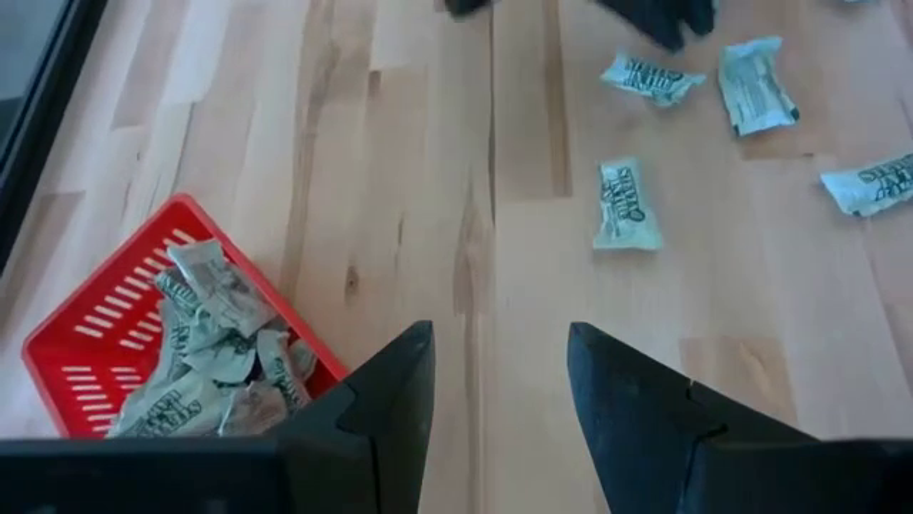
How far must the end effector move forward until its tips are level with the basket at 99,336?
124 millimeters
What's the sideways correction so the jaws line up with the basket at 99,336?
209 millimeters left
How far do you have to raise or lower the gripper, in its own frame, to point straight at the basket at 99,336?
69 millimeters down
